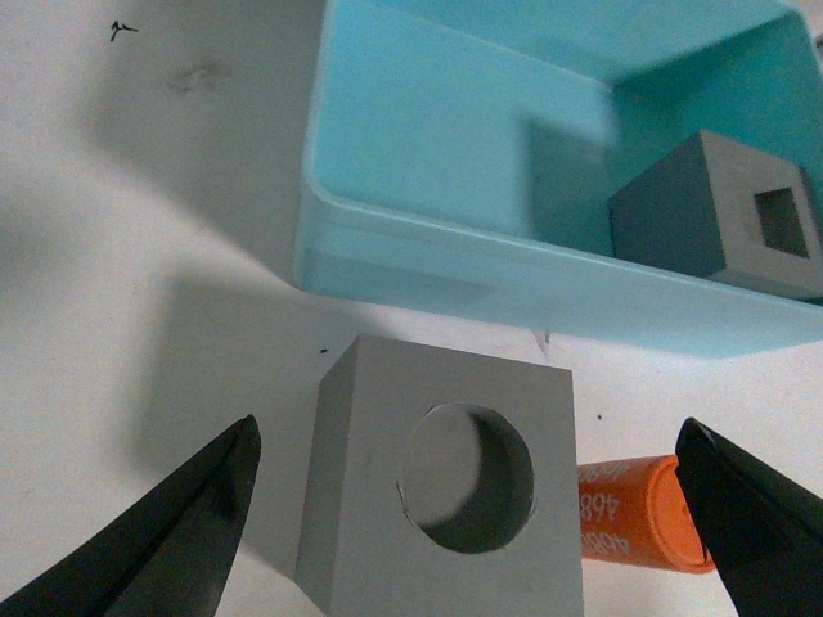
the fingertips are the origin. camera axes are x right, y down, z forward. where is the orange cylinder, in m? (0.080, 0.057, 0.098)
